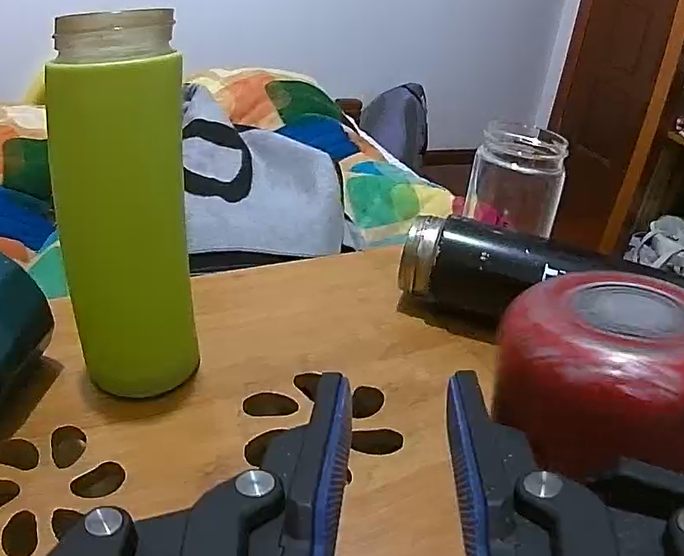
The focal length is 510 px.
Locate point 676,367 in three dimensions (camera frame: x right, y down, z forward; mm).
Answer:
(62, 17, 79)

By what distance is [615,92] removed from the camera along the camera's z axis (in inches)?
78.67

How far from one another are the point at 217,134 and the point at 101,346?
41.8 cm

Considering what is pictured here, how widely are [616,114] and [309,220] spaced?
2109mm

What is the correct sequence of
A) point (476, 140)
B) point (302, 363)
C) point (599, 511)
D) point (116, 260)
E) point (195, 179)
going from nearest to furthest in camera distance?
point (599, 511) < point (116, 260) < point (302, 363) < point (195, 179) < point (476, 140)

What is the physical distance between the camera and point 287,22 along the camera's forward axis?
163.8 cm

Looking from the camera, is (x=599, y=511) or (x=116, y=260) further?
(x=116, y=260)

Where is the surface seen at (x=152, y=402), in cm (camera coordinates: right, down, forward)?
(-9.6, 6.2, 23.9)

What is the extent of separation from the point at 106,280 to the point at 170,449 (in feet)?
0.264

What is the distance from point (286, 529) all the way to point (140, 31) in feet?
0.580

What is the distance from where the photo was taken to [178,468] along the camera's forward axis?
20.6 centimetres

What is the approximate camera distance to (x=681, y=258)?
53.62 inches

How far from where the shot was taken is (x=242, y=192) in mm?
533

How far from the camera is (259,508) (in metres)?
0.077

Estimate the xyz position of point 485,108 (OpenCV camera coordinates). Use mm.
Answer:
(677, -812, 2262)

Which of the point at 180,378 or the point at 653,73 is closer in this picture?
the point at 180,378

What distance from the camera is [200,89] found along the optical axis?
2.047 feet

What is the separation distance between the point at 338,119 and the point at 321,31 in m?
0.996

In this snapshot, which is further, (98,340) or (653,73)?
(653,73)

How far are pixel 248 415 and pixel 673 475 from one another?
200mm

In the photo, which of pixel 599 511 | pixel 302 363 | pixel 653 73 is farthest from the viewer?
pixel 653 73

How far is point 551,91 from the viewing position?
2.335 meters

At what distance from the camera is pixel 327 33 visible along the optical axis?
67.96 inches
